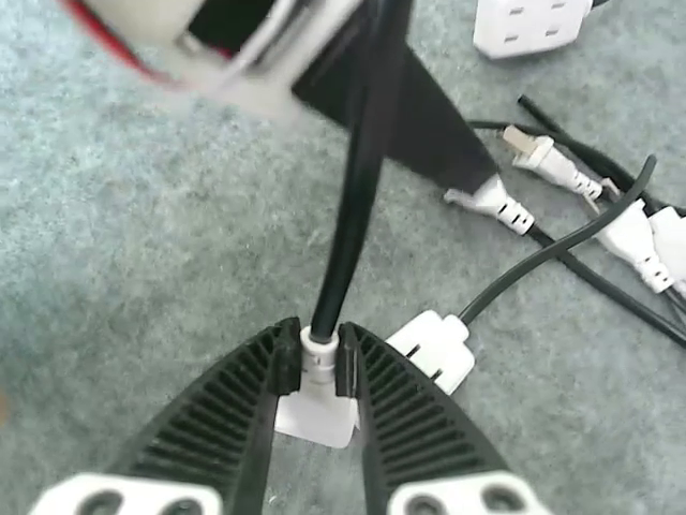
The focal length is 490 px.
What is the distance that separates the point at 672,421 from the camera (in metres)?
0.20

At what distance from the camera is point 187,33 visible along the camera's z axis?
8.2 centimetres

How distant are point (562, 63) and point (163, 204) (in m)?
0.20

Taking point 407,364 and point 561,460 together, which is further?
point 561,460

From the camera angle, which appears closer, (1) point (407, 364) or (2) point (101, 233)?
(1) point (407, 364)

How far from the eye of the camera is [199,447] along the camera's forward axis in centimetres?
8.5

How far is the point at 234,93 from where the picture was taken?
0.10 meters

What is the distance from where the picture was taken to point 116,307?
7.26 inches

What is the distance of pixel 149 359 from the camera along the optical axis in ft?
0.60

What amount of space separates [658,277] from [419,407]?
0.16 metres

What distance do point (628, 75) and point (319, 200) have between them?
16.7cm

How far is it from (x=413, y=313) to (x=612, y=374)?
0.09 meters

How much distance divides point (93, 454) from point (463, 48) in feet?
0.76

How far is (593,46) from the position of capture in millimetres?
242

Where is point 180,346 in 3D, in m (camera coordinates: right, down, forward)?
(-0.060, 0.035, 0.185)

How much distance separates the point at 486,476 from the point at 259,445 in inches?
1.64

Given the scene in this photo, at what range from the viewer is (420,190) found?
0.21 metres

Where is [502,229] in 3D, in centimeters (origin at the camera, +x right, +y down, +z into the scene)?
(7.1, -1.0, 21.1)

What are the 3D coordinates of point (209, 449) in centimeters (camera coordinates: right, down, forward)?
(-2.2, 3.4, 8.5)

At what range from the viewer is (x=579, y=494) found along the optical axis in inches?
7.57
